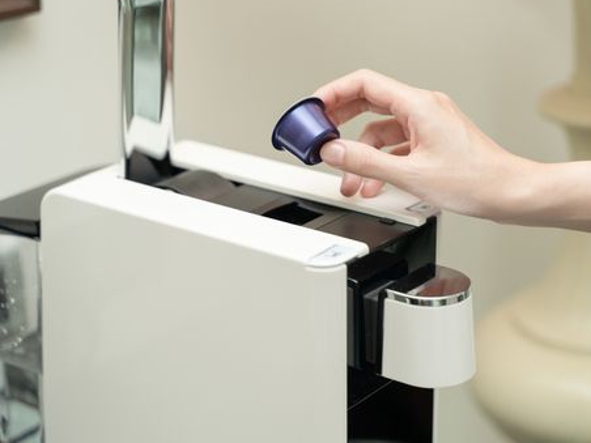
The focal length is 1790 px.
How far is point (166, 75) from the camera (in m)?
0.95
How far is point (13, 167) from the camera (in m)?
1.18
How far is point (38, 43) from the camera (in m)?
1.18
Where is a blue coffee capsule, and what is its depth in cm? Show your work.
Location: (305, 130)
Edge pixels: (289, 152), (323, 102)
Size in the image = √((323 − 289)² + (152 − 102)²) = 60 px
Real size ≈ 3.0 cm
Distance = focal length × real size / size in the image = 1790 × 3.0 / 60 = 89.5 cm
